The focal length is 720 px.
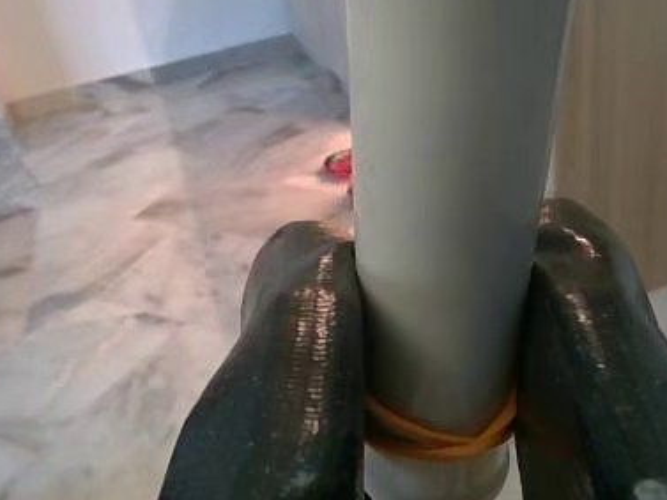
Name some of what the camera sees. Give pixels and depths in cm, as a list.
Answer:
- broom handle [452, 151]: 6.6 cm

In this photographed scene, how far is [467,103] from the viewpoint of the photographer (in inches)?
2.51

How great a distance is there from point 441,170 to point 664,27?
1.088m

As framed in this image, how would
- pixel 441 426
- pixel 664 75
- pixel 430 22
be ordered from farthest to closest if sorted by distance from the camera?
pixel 664 75 > pixel 441 426 > pixel 430 22

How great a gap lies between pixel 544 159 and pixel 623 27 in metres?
1.031

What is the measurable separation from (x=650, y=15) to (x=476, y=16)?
3.499ft

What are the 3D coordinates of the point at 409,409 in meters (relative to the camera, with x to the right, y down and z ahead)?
(0.009, 0.019, 0.085)

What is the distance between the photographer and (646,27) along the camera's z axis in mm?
987

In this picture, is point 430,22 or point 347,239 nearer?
point 430,22

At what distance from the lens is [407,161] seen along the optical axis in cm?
6.8

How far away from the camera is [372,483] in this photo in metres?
0.093

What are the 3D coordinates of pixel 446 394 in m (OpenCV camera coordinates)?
(0.013, 0.017, 0.082)

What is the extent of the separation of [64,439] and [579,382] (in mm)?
1256

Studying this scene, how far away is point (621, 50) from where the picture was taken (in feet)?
3.258

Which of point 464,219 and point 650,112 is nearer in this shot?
point 464,219

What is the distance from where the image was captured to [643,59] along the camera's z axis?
101.1cm

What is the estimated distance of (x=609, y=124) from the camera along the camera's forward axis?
104.6 cm

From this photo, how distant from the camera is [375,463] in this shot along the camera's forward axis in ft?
0.296
